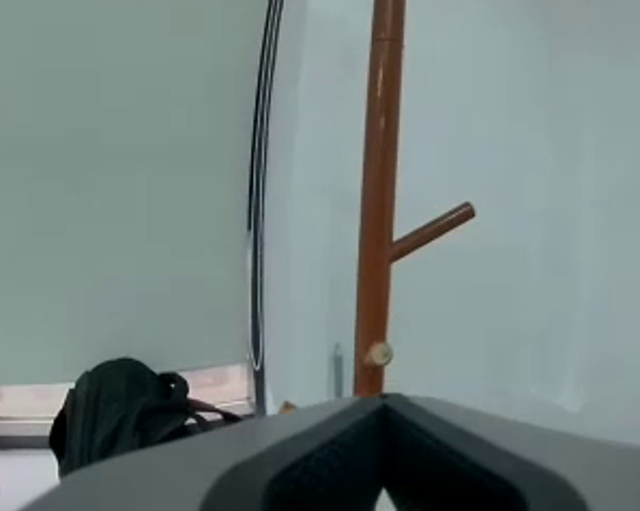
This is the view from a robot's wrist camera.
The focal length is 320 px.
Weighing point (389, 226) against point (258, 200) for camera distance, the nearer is point (389, 226).
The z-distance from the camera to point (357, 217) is 699mm.
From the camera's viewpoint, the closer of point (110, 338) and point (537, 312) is point (110, 338).
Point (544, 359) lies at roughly 1037mm from the camera.
